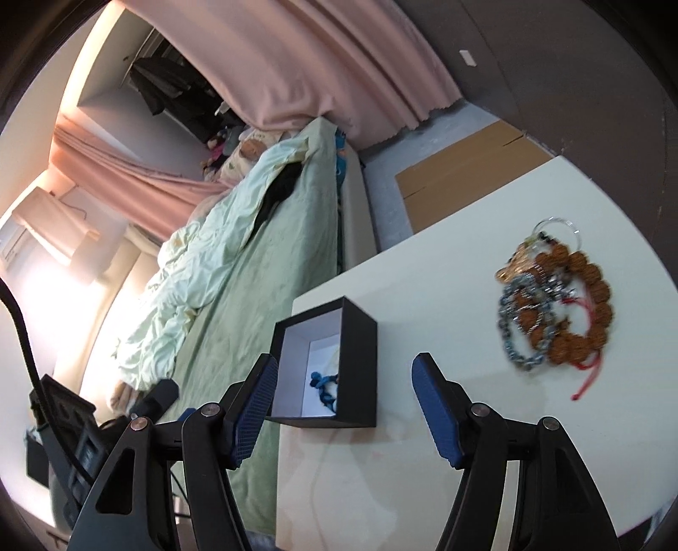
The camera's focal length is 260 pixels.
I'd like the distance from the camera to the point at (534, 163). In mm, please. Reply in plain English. I'd say 694 millimeters.
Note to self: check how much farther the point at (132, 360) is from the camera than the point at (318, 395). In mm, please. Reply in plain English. 685 millimeters farther.
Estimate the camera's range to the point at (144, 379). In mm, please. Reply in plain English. I'd estimate 831 millimeters.
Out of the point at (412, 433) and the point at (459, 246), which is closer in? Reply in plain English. The point at (412, 433), it seems.
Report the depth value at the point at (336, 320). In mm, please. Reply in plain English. Its depth is about 276 millimeters.
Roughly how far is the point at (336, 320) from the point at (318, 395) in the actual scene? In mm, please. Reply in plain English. approx 88 millimeters
